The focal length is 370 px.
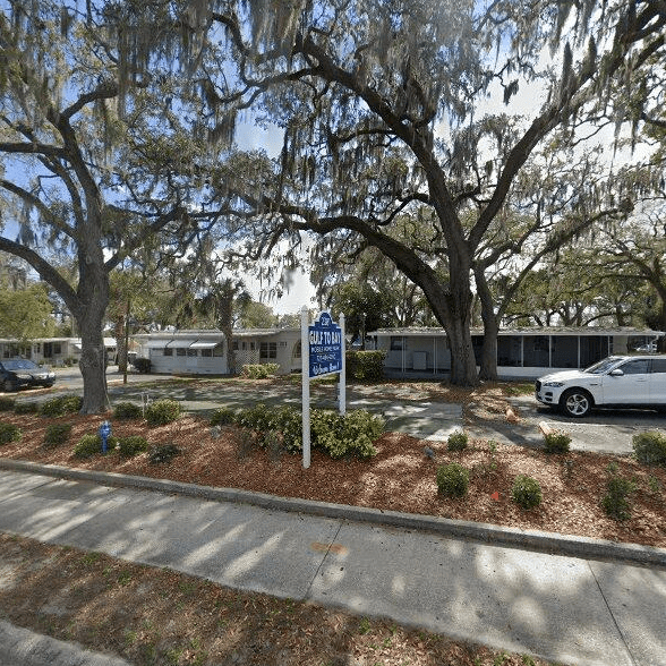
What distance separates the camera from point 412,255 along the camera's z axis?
1501cm

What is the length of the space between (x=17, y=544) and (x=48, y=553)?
1.66 ft

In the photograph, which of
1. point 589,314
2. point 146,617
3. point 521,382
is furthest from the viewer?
point 589,314

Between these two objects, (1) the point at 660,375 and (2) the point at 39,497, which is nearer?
(2) the point at 39,497

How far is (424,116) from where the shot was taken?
10.5 metres

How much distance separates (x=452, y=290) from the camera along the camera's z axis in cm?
1471

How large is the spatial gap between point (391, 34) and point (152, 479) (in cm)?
1033

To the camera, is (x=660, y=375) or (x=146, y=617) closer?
(x=146, y=617)

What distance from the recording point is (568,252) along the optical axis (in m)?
20.8

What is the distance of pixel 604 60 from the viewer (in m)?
8.12

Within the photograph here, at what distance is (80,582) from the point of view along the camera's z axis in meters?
3.15

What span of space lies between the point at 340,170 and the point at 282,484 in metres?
11.1

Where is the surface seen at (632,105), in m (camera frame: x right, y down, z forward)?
(8.40, -6.35, 10.19)

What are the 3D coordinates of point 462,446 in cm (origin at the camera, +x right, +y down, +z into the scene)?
(216, 189, 597)

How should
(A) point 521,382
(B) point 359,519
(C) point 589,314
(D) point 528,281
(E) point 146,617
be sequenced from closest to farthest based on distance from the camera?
(E) point 146,617
(B) point 359,519
(A) point 521,382
(D) point 528,281
(C) point 589,314

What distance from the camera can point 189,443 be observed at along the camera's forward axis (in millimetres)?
6727

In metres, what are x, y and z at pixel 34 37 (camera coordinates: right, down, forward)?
(-5.68, -5.62, 7.26)

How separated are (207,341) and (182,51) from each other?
21277 millimetres

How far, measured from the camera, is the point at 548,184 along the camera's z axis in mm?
14712

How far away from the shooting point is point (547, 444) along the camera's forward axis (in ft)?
19.3

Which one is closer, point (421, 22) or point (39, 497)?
point (39, 497)

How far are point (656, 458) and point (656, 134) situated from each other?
13918 millimetres

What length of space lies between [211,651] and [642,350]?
33.1m
